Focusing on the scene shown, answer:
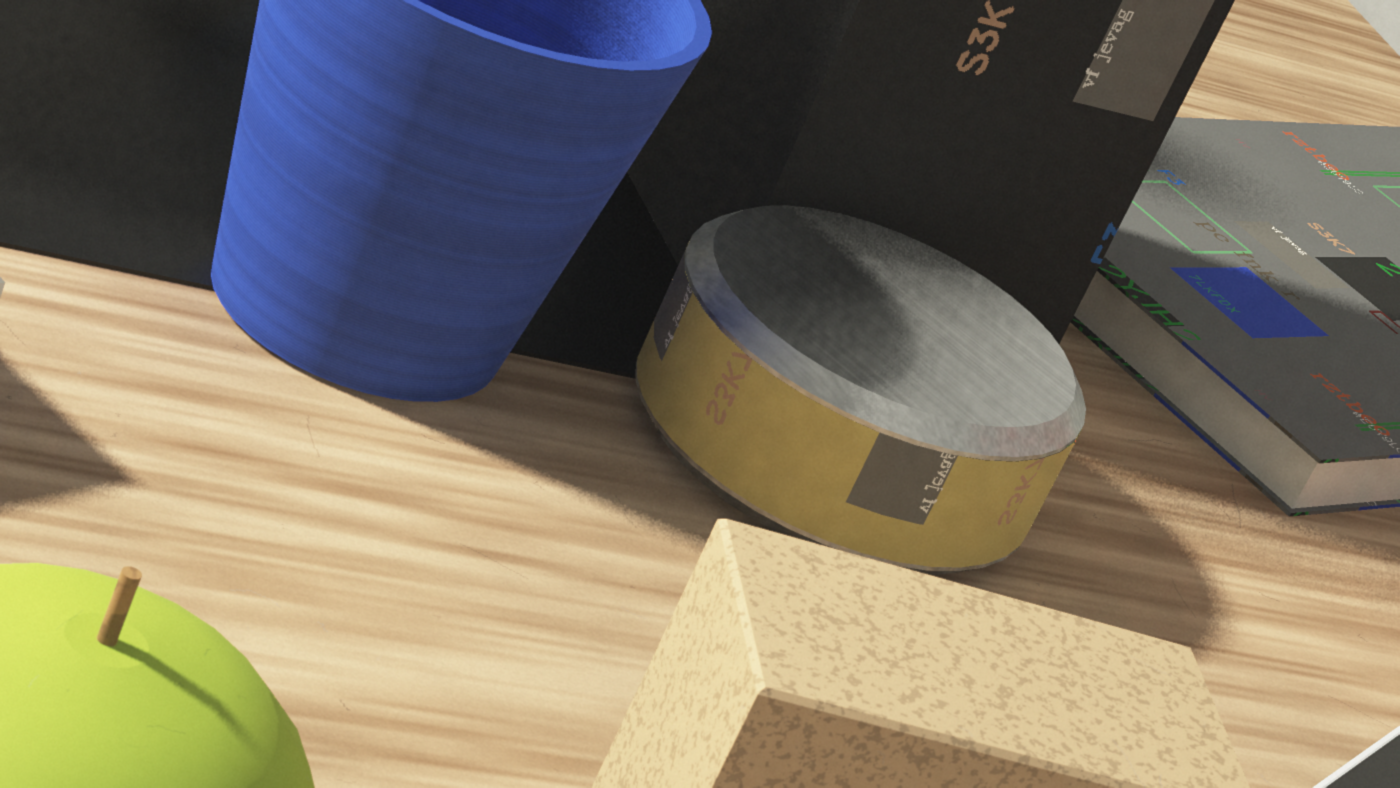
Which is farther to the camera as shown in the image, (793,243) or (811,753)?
(793,243)

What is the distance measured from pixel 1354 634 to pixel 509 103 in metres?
0.228

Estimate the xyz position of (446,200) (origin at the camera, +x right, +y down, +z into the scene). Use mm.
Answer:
(-45, -34, 581)

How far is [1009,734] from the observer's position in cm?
40.3

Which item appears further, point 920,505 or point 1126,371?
point 1126,371

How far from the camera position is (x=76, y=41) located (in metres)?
0.686

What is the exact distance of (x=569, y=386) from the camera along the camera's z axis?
643 millimetres

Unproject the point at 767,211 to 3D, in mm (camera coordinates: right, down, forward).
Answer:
(14, -37, 660)

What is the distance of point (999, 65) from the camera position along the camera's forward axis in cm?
67.0

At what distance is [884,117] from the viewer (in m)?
0.669

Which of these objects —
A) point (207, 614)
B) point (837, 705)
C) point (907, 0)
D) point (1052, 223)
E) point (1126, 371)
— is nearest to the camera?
point (837, 705)

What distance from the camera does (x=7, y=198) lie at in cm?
61.8

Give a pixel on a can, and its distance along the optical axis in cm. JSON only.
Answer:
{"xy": [858, 389], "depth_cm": 60.8}

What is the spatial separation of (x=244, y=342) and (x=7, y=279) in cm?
4.5

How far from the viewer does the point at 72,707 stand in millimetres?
383

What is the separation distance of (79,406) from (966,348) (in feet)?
0.575

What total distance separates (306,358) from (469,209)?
0.152 feet

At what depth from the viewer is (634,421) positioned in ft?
2.104
